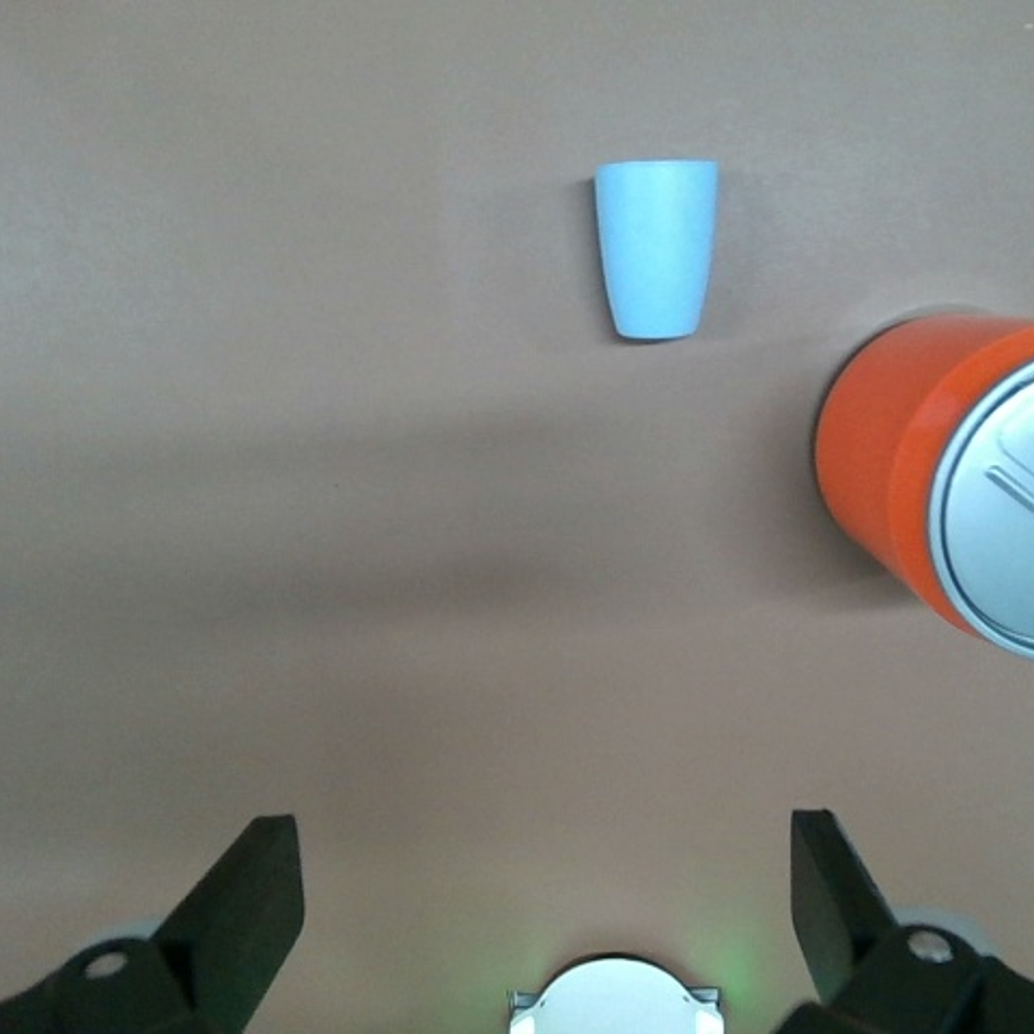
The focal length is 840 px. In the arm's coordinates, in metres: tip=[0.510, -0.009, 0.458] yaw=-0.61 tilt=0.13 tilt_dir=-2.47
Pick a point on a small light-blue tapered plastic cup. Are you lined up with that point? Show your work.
Small light-blue tapered plastic cup: pixel (655, 205)
Going straight down, the gripper lands at: (604, 451)
Gap right in the image: about 0.034 m
Gap up in the image: about 0.162 m
Image right, in the arm's axes = (cos(yaw), sin(yaw)) = (cos(-0.61), sin(-0.61)) = (0.820, -0.573)
Image up, in the arm's axes = (-sin(yaw), cos(yaw)) = (0.573, 0.820)
Move = gap right * image right + gap up * image up = 0.034 * (0.820, -0.573) + 0.162 * (0.573, 0.820) = (0.121, 0.113) m
Goal = tip + move = (0.510, -0.009) + (0.121, 0.113) = (0.631, 0.104) m
Distance to move = sqrt(0.121^2 + 0.113^2) = 0.166 m
Lined up (within 0.02 m)? 0.166 >= 0.02, so no
